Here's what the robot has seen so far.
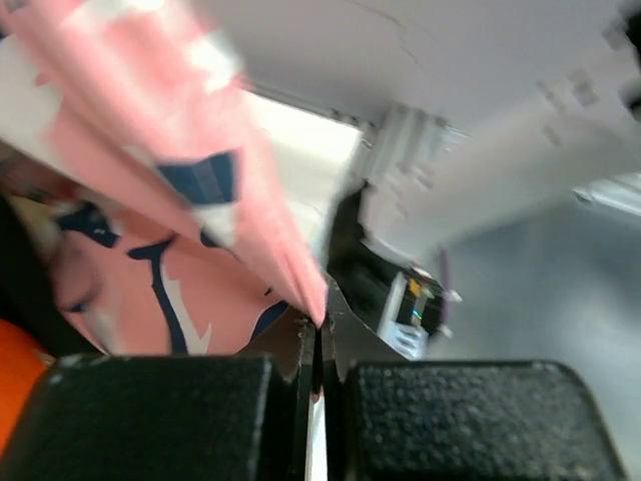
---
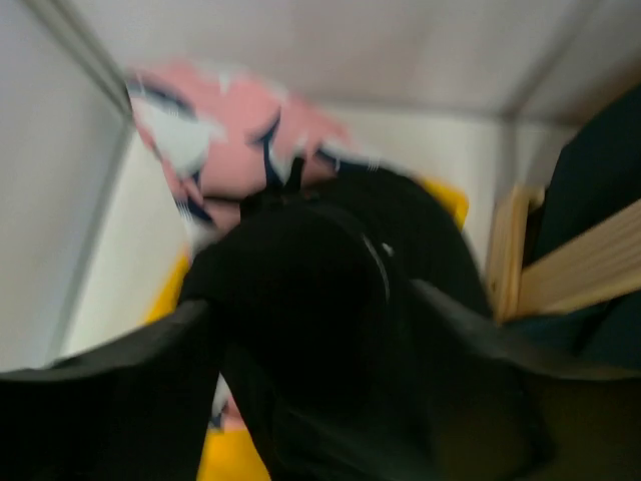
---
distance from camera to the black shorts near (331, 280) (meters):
0.152
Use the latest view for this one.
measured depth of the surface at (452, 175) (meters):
0.460
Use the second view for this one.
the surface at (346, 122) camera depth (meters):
0.494
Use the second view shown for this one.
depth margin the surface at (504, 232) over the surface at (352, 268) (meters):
0.241
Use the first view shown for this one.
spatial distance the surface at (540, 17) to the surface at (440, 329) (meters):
0.369
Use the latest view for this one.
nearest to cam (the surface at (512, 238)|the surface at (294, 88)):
surface at (512, 238)
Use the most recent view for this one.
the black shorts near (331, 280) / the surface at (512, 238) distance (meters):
0.301
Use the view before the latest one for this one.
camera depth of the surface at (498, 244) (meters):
0.498
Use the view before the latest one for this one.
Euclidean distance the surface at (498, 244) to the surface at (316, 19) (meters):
0.389
